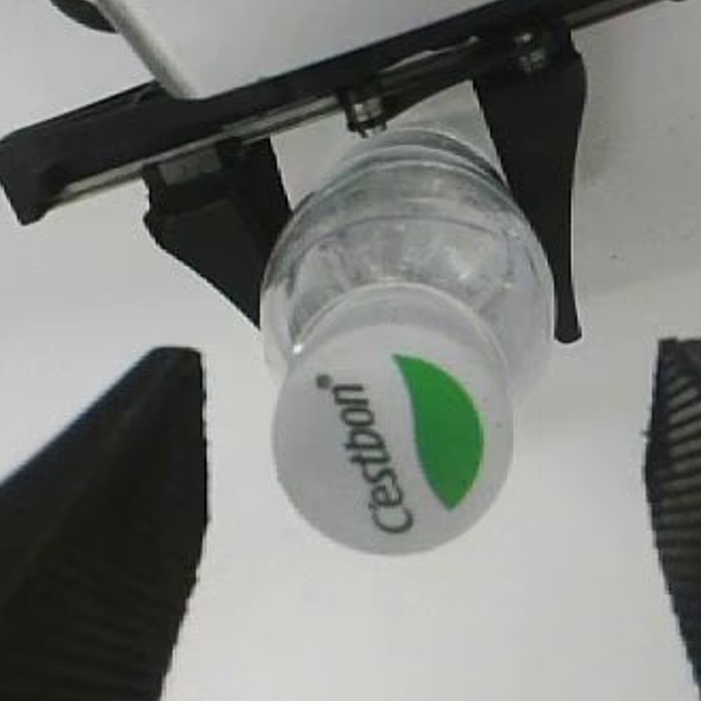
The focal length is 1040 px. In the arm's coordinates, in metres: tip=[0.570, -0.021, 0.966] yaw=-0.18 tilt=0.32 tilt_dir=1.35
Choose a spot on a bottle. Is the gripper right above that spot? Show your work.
Bottle: pixel (369, 401)
Where the gripper would land: (429, 383)
Offset right in the image ≈ -0.008 m
Offset up in the image ≈ -0.001 m
Image right, in the arm's axes = (cos(yaw), sin(yaw)) = (cos(-0.18), sin(-0.18)) = (0.984, -0.179)
Image up, in the arm's axes = (-sin(yaw), cos(yaw)) = (0.179, 0.984)
Move = offset right × image right + offset up × image up = -0.008 × (0.984, -0.179) + (-0.001) × (0.179, 0.984) = (-0.008, 0.000) m
Goal = tip + move = (0.570, -0.021) + (-0.008, 0.000) = (0.562, -0.021) m
Length of the move = √((-0.008)² + 0.000²) = 0.008 m
Lined up (within 0.02 m)? 0.008 < 0.02, so yes
